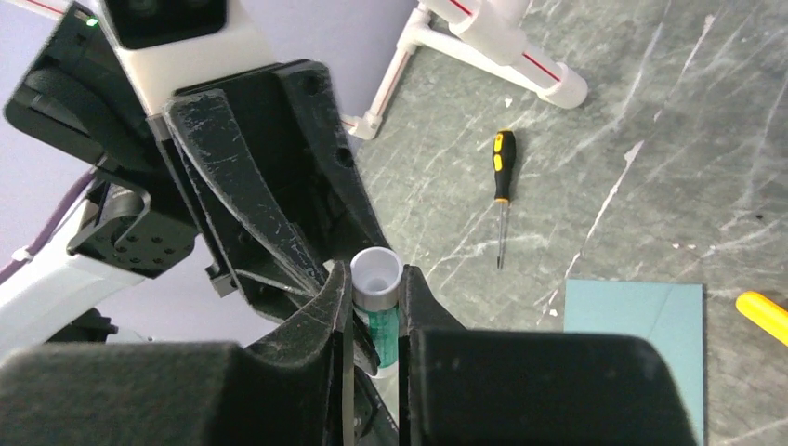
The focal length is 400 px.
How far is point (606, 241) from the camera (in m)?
0.364
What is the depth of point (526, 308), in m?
0.415
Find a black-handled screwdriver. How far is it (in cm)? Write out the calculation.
Position in the image: (505, 148)
Opposite edges: (504, 129), (504, 250)
Apparent size = 250 - 129 = 121 px
Real size: about 13.7 cm
Distance = focal length * real size / apparent size = 400 * 13.7 / 121 = 45.3 cm
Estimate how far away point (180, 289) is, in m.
0.764
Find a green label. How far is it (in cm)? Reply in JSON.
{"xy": [381, 321], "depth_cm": 14.0}
